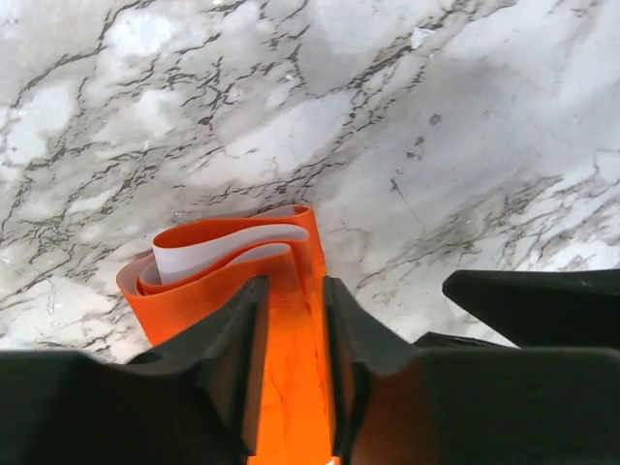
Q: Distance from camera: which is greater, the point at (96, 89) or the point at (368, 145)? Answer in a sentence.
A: My answer is the point at (368, 145).
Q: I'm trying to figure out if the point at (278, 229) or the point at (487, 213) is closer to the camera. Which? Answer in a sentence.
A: The closer one is the point at (278, 229).
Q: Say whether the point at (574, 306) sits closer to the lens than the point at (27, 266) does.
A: yes
